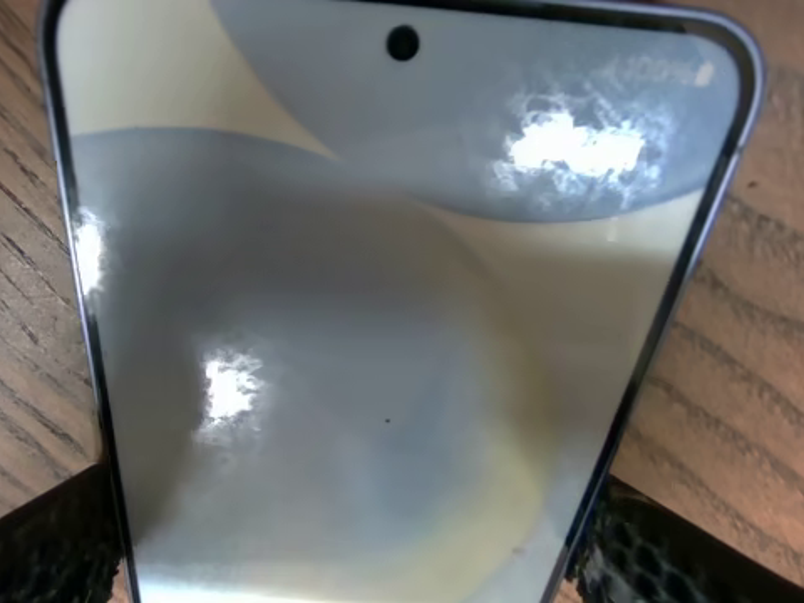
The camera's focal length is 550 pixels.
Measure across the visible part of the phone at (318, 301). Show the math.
True size: about 7.7 cm
Opposite edges: (81, 301), (675, 301)
Size in the image = 675 - 81 = 594 px
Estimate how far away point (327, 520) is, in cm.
8.6
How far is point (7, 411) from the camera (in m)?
0.091
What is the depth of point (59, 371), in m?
0.087
